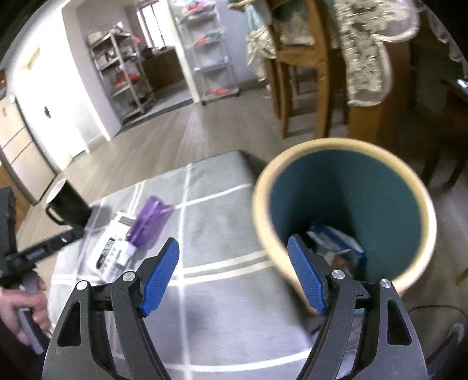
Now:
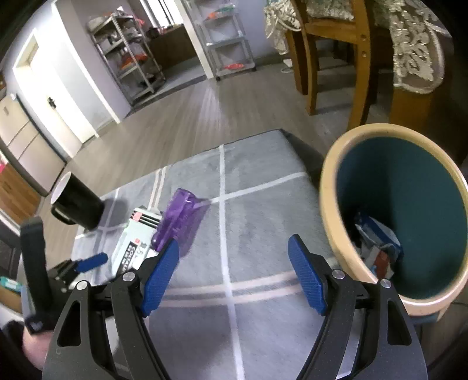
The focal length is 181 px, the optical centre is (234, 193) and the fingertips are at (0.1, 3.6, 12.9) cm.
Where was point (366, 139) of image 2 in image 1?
[311, 152]
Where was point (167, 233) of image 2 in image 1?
[139, 230]
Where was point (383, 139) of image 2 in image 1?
[329, 152]
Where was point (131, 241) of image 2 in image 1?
[111, 237]
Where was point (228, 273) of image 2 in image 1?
[182, 261]
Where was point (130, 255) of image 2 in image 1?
[109, 247]
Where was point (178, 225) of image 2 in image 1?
[148, 225]
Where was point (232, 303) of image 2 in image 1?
[182, 284]
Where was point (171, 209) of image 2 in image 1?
[143, 212]
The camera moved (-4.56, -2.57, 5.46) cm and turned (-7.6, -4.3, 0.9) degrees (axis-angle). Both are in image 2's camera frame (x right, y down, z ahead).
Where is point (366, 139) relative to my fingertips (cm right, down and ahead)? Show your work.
Same point in image 1: (311, 152)
Lens distortion: too large to triangulate
Estimated depth ~ 19.6 cm
Right of the camera ~ 18.5 cm
Down from the camera ~ -7.6 cm
From the fingertips = (right, down, depth) - fingertips = (18.5, -7.6, 19.6) - (0.1, 3.6, 12.9) = (18.4, -11.2, 6.7) cm
Would closing now pinch that exact spot? no
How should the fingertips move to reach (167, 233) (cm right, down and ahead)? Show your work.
Same point in image 1: (139, 230)
Lens distortion: too large to triangulate
Estimated depth ~ 20.7 cm
Right of the camera ~ -8.3 cm
Down from the camera ~ 4.9 cm
From the fingertips = (right, down, depth) - fingertips = (-8.3, 4.9, 20.7) - (0.1, 3.6, 12.9) = (-8.4, 1.3, 7.8) cm
Would closing now pinch that exact spot? no
